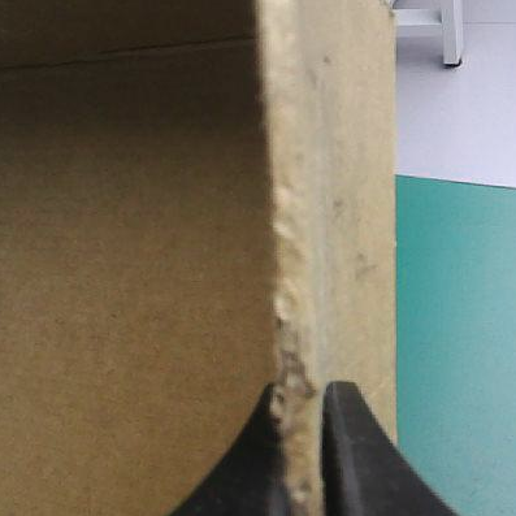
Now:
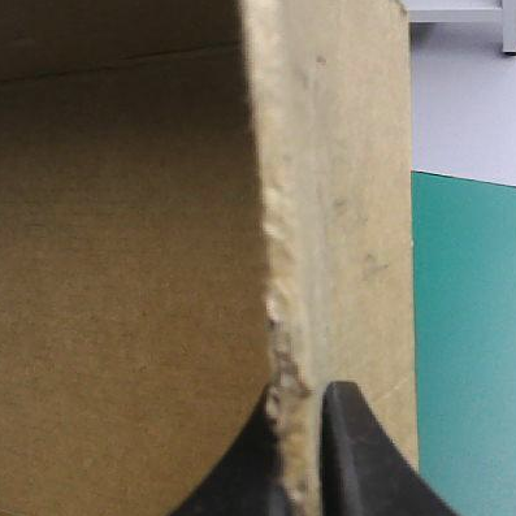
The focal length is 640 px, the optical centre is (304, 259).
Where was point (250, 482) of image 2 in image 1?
on the gripper
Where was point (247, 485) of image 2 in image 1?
on the gripper
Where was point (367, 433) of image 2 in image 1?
on the gripper
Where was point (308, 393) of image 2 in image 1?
moved
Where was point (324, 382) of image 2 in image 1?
moved
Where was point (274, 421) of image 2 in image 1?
on the gripper
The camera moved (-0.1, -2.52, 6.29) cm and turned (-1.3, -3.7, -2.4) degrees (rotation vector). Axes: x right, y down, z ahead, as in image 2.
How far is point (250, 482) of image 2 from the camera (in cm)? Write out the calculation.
Same point in image 1: it moves with the camera, so can't triangulate
Depth by eye ≈ 8.3 cm
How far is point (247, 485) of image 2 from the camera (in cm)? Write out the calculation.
Same point in image 1: it moves with the camera, so can't triangulate
Depth by eye ≈ 8.3 cm
